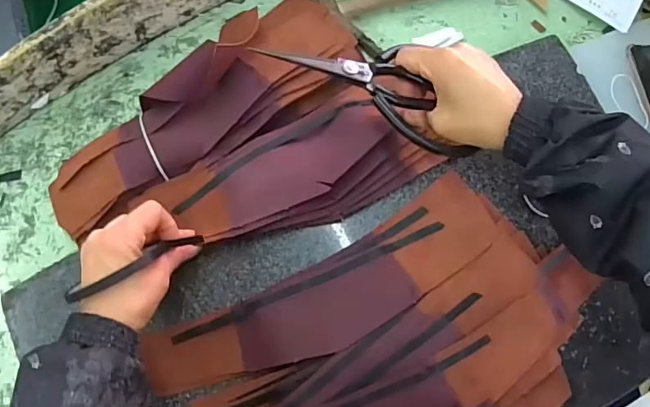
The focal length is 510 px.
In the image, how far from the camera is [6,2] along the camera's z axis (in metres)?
1.182

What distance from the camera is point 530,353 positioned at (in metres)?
0.388

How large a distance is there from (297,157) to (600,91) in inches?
12.55

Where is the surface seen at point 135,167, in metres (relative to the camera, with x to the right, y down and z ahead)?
(-0.169, -0.036, 0.434)

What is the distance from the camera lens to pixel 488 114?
0.347m

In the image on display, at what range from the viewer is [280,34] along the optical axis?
1.555ft

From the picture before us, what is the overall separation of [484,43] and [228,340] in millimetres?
393

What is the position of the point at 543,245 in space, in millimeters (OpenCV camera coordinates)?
(195, 30, 421)

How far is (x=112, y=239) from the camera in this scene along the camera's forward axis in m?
0.339

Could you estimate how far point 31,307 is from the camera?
0.424m

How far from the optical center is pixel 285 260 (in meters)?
0.429

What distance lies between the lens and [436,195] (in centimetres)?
43.4

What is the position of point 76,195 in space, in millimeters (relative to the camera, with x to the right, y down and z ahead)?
(-234, -13, 442)

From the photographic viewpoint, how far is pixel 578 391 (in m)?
0.392
